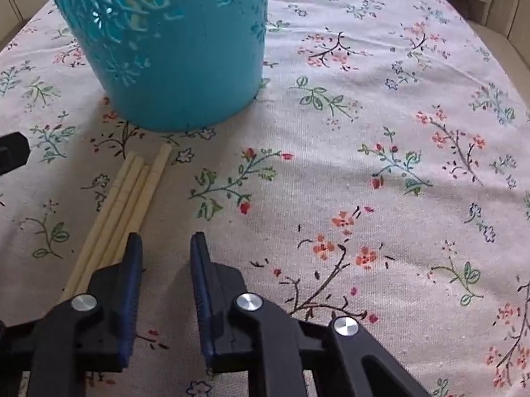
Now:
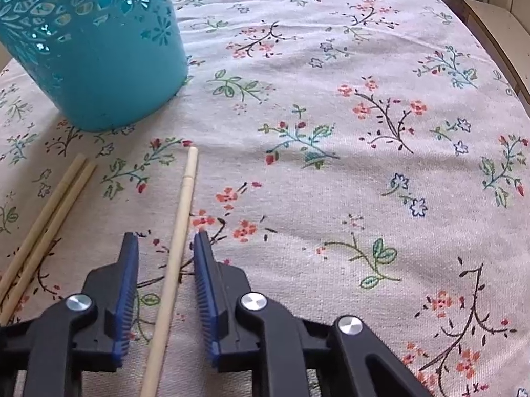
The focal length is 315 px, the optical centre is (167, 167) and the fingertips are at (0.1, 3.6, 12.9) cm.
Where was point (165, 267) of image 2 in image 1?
[292, 301]
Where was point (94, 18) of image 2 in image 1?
out of view
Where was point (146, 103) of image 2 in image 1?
[233, 104]
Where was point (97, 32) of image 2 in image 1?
[213, 15]
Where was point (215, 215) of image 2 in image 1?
[335, 241]
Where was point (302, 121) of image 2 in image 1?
[394, 145]
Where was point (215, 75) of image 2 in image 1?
[297, 82]
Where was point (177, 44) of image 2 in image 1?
[263, 42]
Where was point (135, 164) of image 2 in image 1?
[229, 178]
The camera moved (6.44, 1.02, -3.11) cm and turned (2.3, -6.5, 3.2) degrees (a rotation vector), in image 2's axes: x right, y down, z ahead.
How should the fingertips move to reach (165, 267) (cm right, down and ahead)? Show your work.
In image 1: (292, 301)
Lens distortion: too large to triangulate
Estimated depth ≈ 12.9 cm
Right of the camera ≈ -0.1 cm
Down from the camera ≈ 4.3 cm
Offset = (right, down, depth) - fingertips = (-0.1, 4.3, 12.9) - (0.1, 3.6, 12.9) = (-0.2, 0.7, 0.0) cm
Between the fingers? yes
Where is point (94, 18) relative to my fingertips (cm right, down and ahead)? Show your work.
In image 1: out of view, so can't triangulate
Estimated depth ≈ 14.0 cm
Right of the camera ≈ -3.6 cm
Down from the camera ≈ -7.3 cm
Offset = (right, down, depth) - fingertips = (-3.6, -7.3, 14.0) - (0.1, 3.6, 12.9) = (-3.7, -10.9, 1.1) cm
Between the fingers? no
